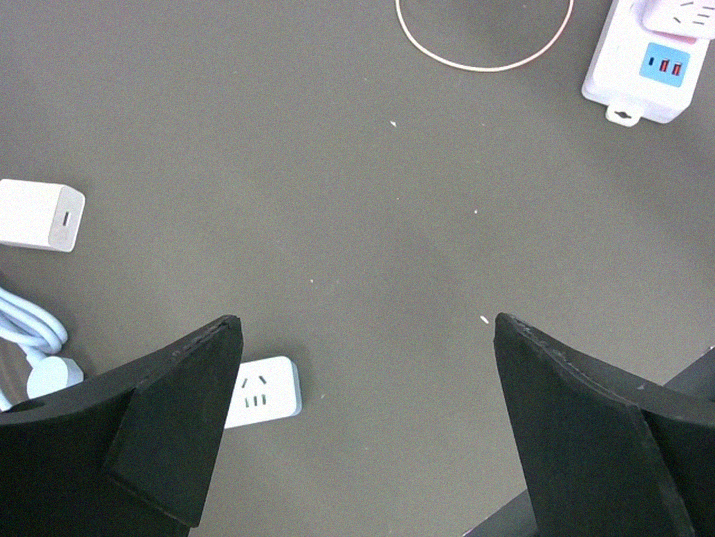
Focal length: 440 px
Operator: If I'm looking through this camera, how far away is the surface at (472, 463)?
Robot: Approximately 12.9 inches.
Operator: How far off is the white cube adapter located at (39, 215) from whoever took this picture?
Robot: Approximately 14.0 inches.
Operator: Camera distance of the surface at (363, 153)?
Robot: Approximately 15.0 inches.
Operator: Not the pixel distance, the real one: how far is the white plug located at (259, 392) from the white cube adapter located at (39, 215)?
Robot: Approximately 9.3 inches.
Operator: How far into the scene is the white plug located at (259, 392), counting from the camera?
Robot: Approximately 12.5 inches.
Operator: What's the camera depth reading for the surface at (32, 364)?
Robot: Approximately 13.2 inches.
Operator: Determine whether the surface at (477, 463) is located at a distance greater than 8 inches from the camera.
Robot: Yes.
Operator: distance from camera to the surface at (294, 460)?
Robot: Approximately 13.2 inches.
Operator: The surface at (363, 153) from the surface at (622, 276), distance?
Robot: Approximately 9.3 inches.
